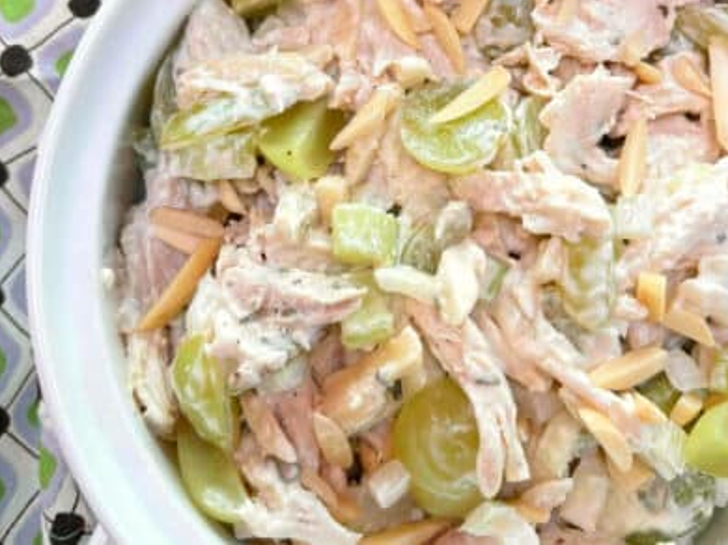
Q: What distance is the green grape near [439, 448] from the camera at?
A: 37.5 cm
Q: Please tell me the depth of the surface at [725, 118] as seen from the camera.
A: 39.0 cm
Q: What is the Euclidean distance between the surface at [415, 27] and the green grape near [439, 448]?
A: 7.6 cm
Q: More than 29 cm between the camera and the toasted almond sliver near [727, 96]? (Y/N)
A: Y
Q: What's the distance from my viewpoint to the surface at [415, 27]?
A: 39.6 cm
